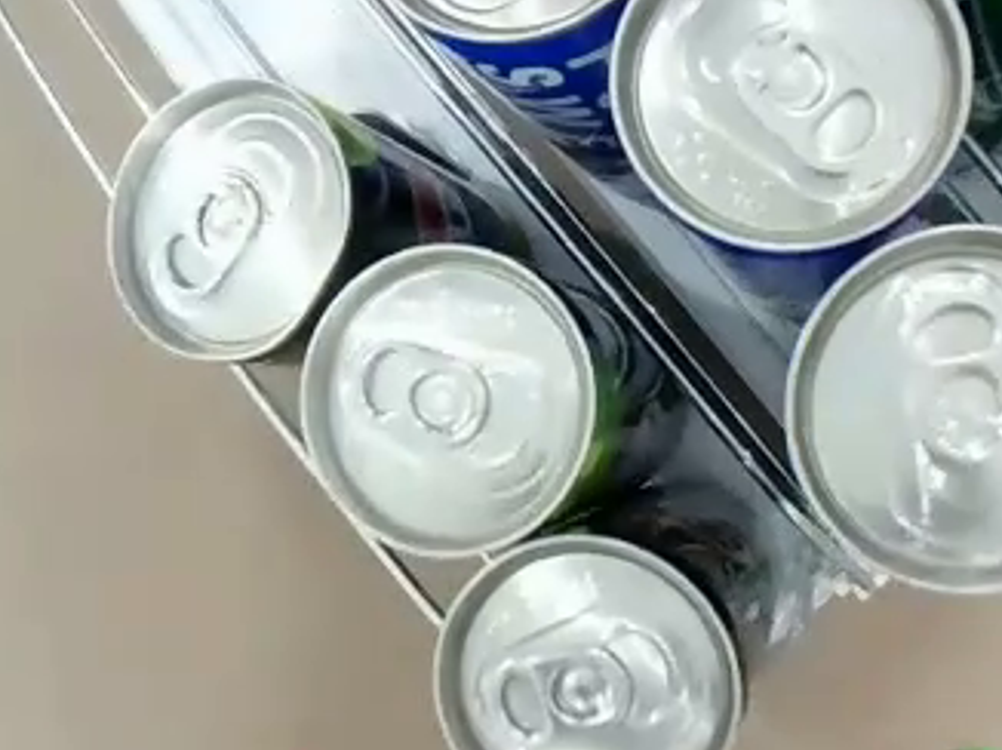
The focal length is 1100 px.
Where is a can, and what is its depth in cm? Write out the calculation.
Location: (963, 404)
Endpoints: (968, 225), (968, 591)
Apparent span = 591 - 225 = 366 px
Physical span ≈ 5.1 cm
Depth = focal length × physical span / apparent span = 1100 × 5.1 / 366 = 15.3 cm
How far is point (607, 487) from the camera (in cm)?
22.0
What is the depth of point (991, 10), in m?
0.16
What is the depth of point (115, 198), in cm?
18.4
